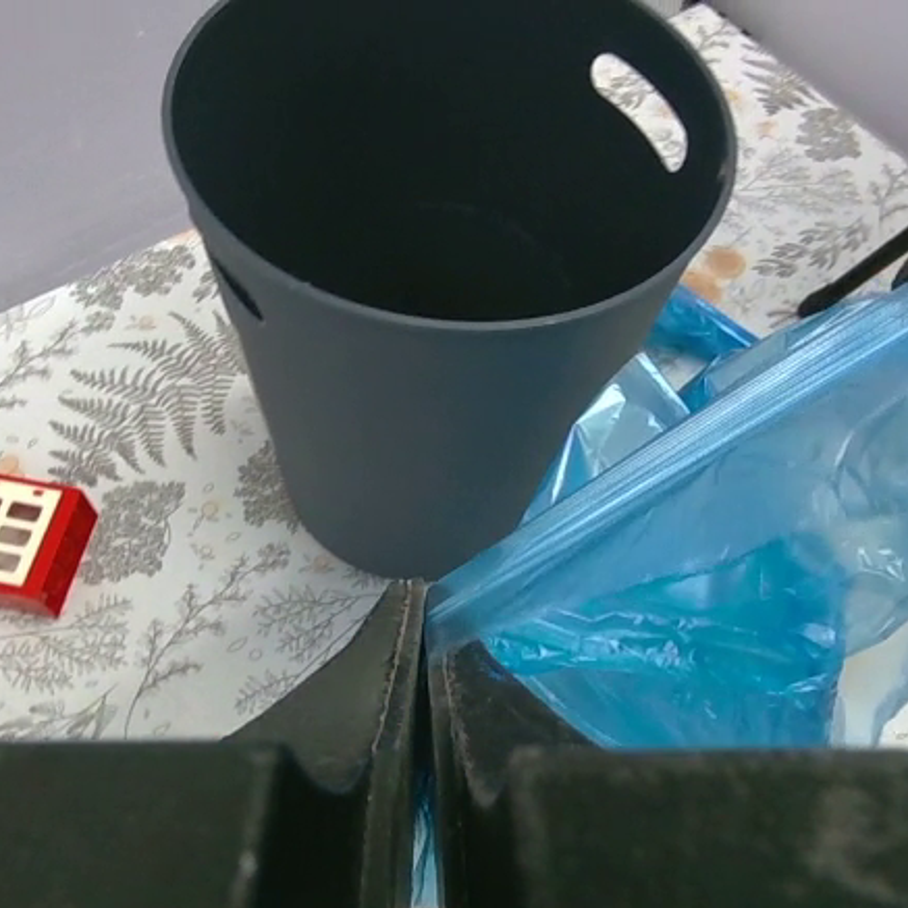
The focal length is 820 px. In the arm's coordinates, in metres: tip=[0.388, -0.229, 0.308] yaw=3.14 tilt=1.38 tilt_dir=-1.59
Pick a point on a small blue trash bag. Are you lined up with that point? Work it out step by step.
Small blue trash bag: at (759, 555)
Going straight down, the gripper lands at: (386, 822)
Gap right in the picture ~ 0.070 m
Gap up in the picture ~ 0.016 m
Picture right, in the arm's axes = (cos(yaw), sin(yaw)) = (cos(3.14), sin(3.14)) = (-1.000, 0.002)
Picture up, in the arm's axes = (-sin(yaw), cos(yaw)) = (-0.002, -1.000)
Move = gap right * picture right + gap up * picture up = 0.070 * (-1.000, 0.002) + 0.016 * (-0.002, -1.000) = (-0.070, -0.016) m
New position = tip + move = (0.388, -0.229) + (-0.070, -0.016) = (0.318, -0.245) m
Distance to move = sqrt((-0.070)**2 + (-0.016)**2) = 0.072 m
Lined up (within 0.02 m)? 0.072 >= 0.02, so no
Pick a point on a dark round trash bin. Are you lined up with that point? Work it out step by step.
Dark round trash bin: at (449, 237)
Going straight down, the gripper lands at: (386, 822)
Gap right in the picture ~ 0.023 m
Gap up in the picture ~ 0.277 m
Picture right, in the arm's axes = (cos(yaw), sin(yaw)) = (cos(3.14), sin(3.14)) = (-1.000, 0.002)
Picture up, in the arm's axes = (-sin(yaw), cos(yaw)) = (-0.002, -1.000)
Move = gap right * picture right + gap up * picture up = 0.023 * (-1.000, 0.002) + 0.277 * (-0.002, -1.000) = (-0.024, -0.277) m
New position = tip + move = (0.388, -0.229) + (-0.024, -0.277) = (0.364, -0.506) m
Distance to move = sqrt((-0.024)**2 + (-0.277)**2) = 0.278 m
Lined up (within 0.02 m)? 0.278 >= 0.02, so no
